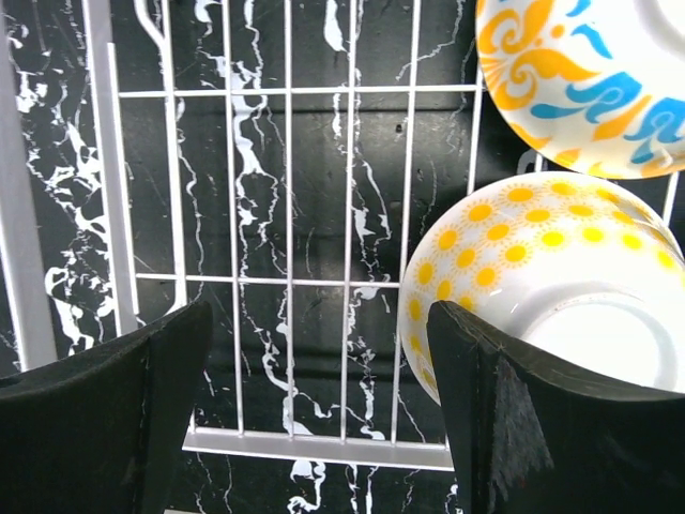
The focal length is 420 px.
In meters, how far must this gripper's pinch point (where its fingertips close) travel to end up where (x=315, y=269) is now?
0.092

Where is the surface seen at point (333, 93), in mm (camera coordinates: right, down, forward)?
(-5, -87, 217)

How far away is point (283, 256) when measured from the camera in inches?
9.49

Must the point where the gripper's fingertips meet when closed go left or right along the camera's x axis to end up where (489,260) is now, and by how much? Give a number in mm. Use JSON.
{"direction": "right", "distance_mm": 57}

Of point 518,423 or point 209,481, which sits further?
point 209,481

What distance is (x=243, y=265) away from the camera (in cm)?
24.5

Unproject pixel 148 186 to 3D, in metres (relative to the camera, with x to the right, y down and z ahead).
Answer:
(-0.112, -0.043, 0.241)

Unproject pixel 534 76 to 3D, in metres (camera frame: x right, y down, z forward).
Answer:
(0.065, -0.063, 0.142)

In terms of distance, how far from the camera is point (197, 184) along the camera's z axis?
0.238 meters

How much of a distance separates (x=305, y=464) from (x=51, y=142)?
249 millimetres

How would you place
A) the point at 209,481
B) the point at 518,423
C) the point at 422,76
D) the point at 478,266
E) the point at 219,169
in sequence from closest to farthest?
the point at 518,423
the point at 478,266
the point at 422,76
the point at 219,169
the point at 209,481

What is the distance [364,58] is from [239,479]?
27.0 centimetres

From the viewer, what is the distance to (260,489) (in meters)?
0.280

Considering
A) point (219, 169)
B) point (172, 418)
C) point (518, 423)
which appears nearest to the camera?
point (518, 423)

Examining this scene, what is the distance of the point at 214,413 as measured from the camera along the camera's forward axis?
0.270 meters

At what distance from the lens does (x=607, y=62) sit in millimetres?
122

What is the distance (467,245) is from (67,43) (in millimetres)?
239

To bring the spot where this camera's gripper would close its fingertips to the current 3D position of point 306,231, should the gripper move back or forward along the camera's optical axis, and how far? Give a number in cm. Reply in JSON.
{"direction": "forward", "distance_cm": 8.7}

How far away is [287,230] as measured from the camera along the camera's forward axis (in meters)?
0.237

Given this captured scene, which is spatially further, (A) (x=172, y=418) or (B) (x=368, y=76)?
(B) (x=368, y=76)

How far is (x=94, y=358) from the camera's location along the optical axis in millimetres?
89

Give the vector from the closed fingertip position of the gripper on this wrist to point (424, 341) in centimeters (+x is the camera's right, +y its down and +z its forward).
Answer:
(3.9, 1.4, 1.0)

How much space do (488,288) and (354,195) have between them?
0.361 feet

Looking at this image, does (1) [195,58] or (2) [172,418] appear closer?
(2) [172,418]

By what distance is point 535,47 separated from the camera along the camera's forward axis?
13.6 centimetres

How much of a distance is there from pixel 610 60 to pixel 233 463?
29.0 cm

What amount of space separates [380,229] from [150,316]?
152mm
